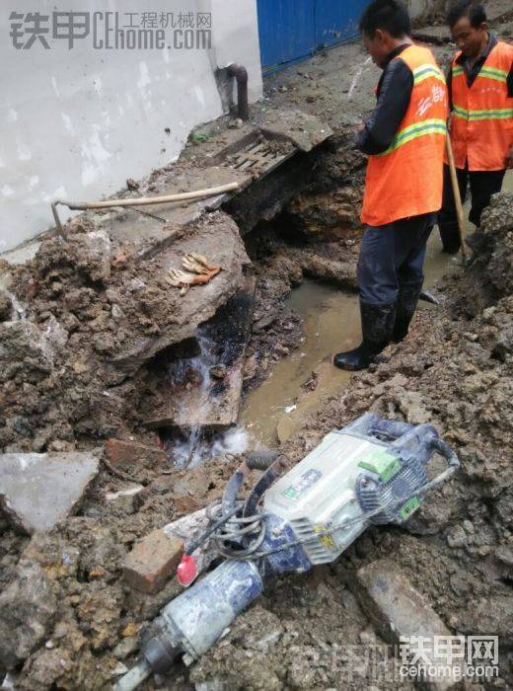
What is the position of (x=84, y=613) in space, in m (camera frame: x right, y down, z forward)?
(-0.61, 0.95, 1.93)

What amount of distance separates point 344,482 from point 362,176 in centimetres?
433

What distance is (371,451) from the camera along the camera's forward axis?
2.08m

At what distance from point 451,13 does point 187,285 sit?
2803 mm

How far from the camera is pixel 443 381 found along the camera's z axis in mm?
2834

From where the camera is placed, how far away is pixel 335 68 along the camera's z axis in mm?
6723

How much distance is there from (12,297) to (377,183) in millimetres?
2495

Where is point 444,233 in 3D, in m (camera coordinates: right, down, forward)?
(1.76, -1.05, 5.11)

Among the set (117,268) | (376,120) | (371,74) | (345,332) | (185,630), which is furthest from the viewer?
(371,74)

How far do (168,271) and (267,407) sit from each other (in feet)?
4.19

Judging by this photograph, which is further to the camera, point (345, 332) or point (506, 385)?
point (345, 332)

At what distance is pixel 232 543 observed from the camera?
2006 millimetres

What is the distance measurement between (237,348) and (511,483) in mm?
2636

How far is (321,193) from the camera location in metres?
5.75

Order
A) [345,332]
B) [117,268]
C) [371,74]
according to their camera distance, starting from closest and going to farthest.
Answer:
[117,268] → [345,332] → [371,74]

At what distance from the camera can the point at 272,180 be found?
17.3 feet

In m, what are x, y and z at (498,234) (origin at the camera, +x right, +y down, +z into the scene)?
(1.64, -0.75, 3.68)

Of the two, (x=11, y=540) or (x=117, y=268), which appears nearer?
(x=11, y=540)

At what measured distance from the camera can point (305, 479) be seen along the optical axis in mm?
2059

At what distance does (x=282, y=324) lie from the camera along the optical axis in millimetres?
5051

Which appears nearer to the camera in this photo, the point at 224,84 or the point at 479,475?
the point at 479,475

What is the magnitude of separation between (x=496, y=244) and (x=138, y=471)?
2763 mm

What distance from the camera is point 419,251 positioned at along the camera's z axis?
388 centimetres
